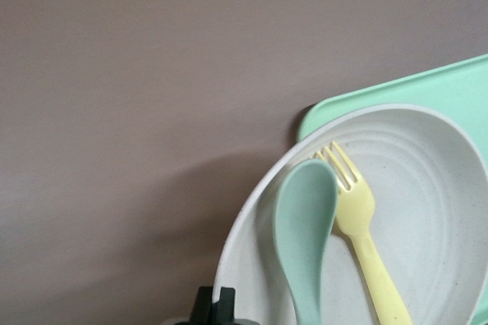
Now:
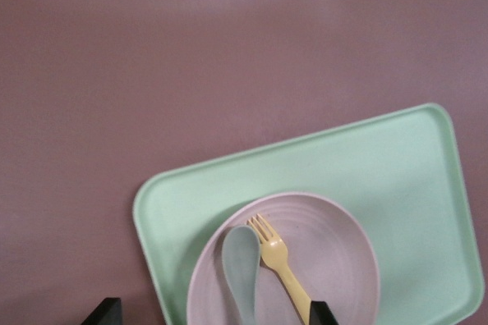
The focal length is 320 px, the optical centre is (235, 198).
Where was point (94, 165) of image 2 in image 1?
[260, 95]
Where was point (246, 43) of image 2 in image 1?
out of view
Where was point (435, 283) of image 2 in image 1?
out of view
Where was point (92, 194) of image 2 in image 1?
[258, 125]
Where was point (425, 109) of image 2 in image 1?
out of view
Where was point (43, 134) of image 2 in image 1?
[215, 62]
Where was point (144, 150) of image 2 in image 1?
[304, 81]
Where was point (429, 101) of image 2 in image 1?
out of view
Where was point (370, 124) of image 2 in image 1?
out of view
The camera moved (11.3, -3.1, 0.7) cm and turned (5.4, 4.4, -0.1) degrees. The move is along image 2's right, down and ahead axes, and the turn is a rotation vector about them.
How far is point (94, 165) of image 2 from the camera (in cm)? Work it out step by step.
Match in image 1: (260, 95)
Lens distortion: small
Without the rotation = (260, 95) rotated by (-5.4, -4.4, 0.1) degrees = (235, 128)
Shift in x = 235 - 94 = 141 px
Pixels from centre = 235 - 235 = 0 px
Depth = (focal length * move right - pixels from centre * move ahead) / shift = (320 * 11.3 - 0 * 0.7) / 141 = (3616 - 0) / 141 = 3616 / 141 = 25.6 cm
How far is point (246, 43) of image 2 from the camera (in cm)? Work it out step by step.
Match in image 1: out of view, so can't triangulate
Depth by eye ~ 29.5 cm
